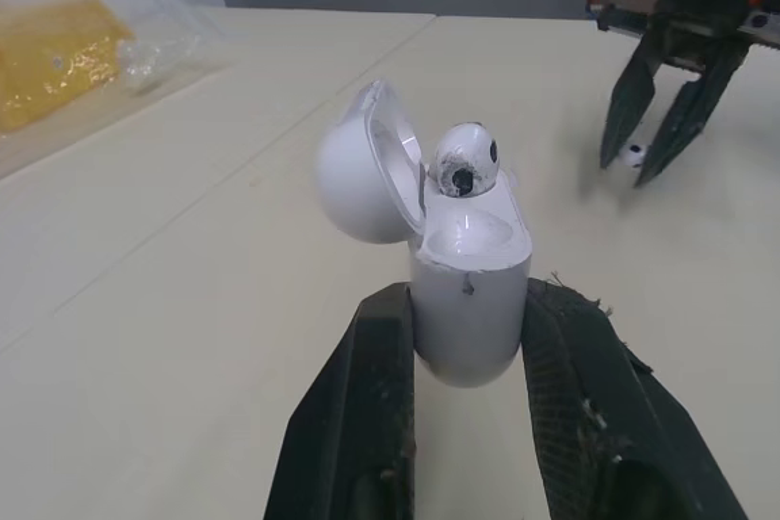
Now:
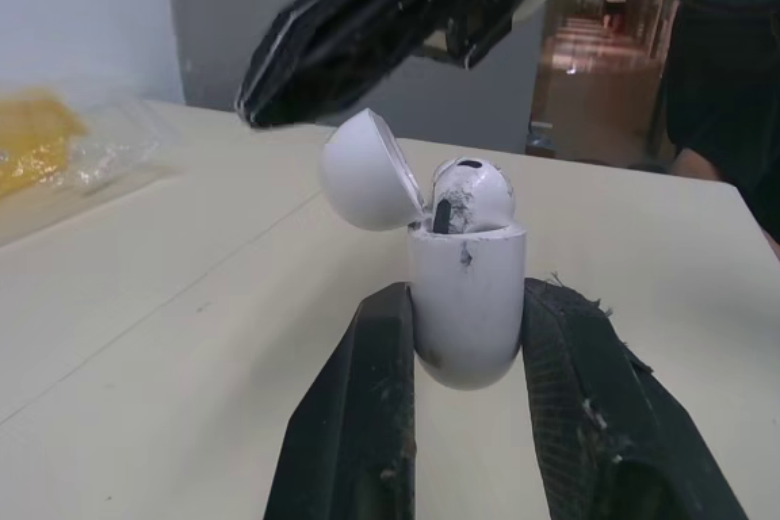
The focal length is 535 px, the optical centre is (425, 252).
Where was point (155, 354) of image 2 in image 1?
[212, 226]
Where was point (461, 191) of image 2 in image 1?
moved
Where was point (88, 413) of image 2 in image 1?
[157, 278]
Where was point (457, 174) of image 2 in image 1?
moved
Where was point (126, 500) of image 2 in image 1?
[196, 346]
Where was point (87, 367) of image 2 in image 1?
[152, 240]
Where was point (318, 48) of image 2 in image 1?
moved
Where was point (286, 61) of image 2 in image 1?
moved
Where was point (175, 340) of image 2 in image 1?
[230, 214]
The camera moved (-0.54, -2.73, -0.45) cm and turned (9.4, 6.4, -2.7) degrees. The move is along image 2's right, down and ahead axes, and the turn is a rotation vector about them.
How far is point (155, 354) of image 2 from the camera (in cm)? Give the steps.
Match in image 1: (212, 226)
Lens distortion: small
Without the rotation = (212, 226) rotated by (-9.4, -6.4, 2.7) degrees = (138, 303)
Parallax in y = 303 - 354 = -51 px
Pixels from centre = 303 - 252 = 51 px
Depth = (focal length * move down - pixels from centre * move ahead) / parallax = (535 * (-2.73) - 51 * (-0.45)) / (-51) = (-1460.55 - (-22.95)) / (-51) = -1437.6 / (-51) = 28.2 cm
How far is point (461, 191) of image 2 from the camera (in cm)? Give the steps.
Match in image 1: it moved, so can't triangulate
Depth by eye ~ 8.8 cm
